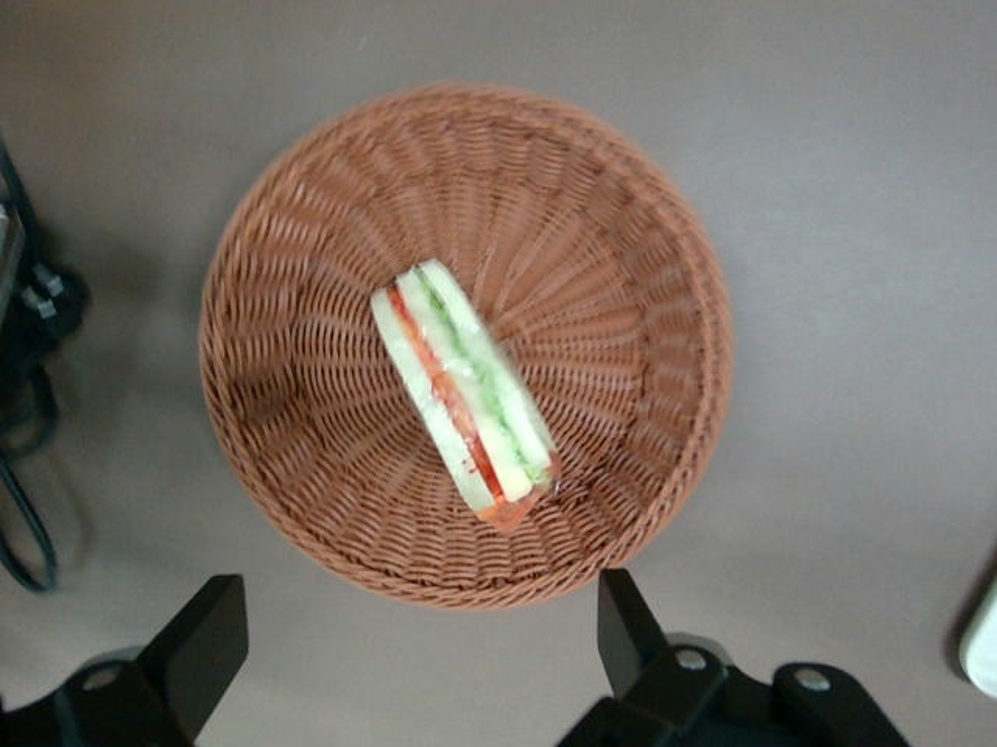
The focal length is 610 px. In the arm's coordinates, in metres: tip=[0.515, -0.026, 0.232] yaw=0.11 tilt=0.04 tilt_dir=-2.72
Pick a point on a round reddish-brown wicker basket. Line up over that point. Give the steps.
Round reddish-brown wicker basket: pixel (569, 240)
Going straight down, the gripper lands at: (484, 449)
Gap right in the image ≈ 0.046 m
Gap up in the image ≈ 0.100 m
Image right, in the arm's axes = (cos(yaw), sin(yaw)) = (cos(0.11), sin(0.11)) = (0.994, 0.110)
Image up, in the arm's axes = (-sin(yaw), cos(yaw)) = (-0.110, 0.994)
Move = gap right × image right + gap up × image up = 0.046 × (0.994, 0.110) + 0.100 × (-0.110, 0.994) = (0.035, 0.104) m
Goal = tip + move = (0.515, -0.026) + (0.035, 0.104) = (0.550, 0.078) m
Distance to move = √(0.035² + 0.104²) = 0.110 m
Already lined up (within 0.02 m)? 0.110 ≥ 0.02, so no
